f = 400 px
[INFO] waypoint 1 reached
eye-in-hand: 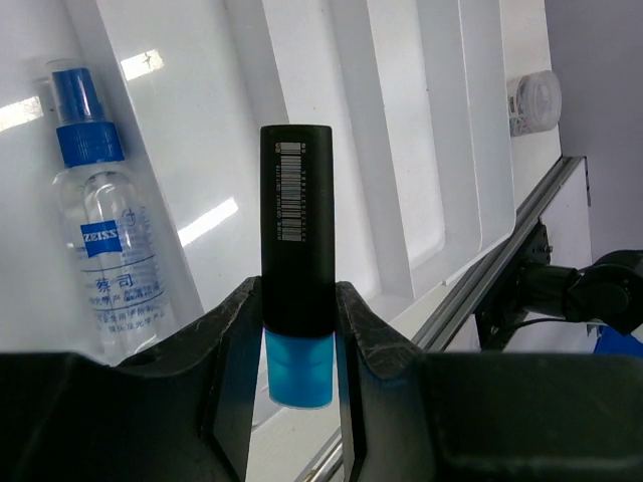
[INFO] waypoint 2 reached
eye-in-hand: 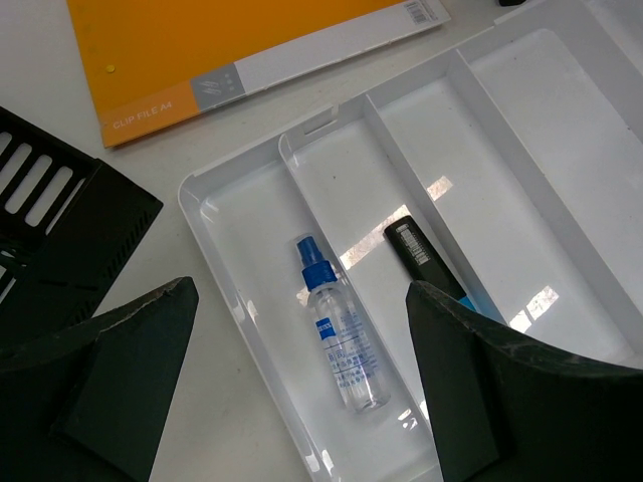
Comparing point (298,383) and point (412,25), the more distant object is point (412,25).
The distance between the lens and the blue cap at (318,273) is 285 millimeters.
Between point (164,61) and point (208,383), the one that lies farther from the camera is point (164,61).
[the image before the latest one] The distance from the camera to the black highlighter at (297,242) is 134 millimeters.
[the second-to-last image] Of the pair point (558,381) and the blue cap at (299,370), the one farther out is the blue cap at (299,370).
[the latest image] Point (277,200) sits 323 millimeters from the camera.
